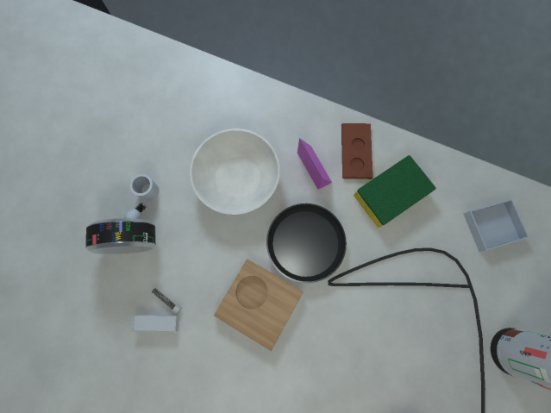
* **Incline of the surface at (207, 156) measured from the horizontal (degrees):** 56
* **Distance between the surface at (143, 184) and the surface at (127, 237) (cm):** 11.5
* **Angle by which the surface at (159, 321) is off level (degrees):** 2
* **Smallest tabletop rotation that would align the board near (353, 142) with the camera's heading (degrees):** 2
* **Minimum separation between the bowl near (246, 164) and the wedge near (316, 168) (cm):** 3.6
